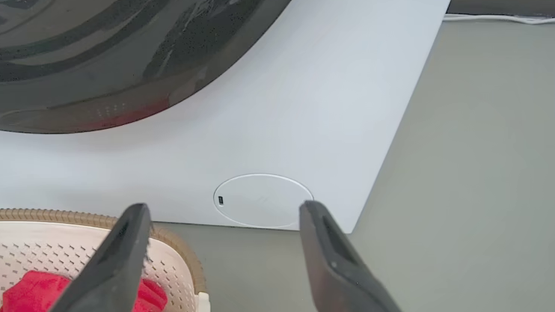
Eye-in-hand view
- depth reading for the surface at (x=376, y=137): 38.4 cm
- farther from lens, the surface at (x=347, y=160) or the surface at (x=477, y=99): the surface at (x=477, y=99)
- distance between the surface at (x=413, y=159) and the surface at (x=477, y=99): 22.3 cm
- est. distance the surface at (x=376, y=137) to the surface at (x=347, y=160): 4.2 cm
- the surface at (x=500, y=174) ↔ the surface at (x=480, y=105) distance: 17.0 cm
